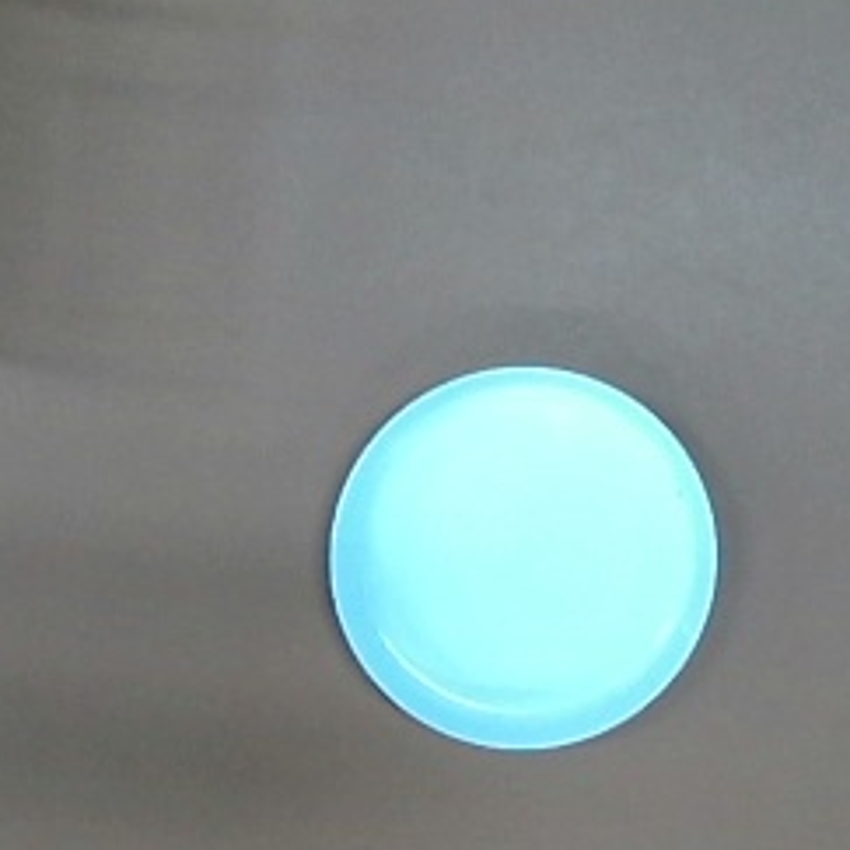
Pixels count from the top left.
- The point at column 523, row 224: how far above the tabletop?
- 0.0 in
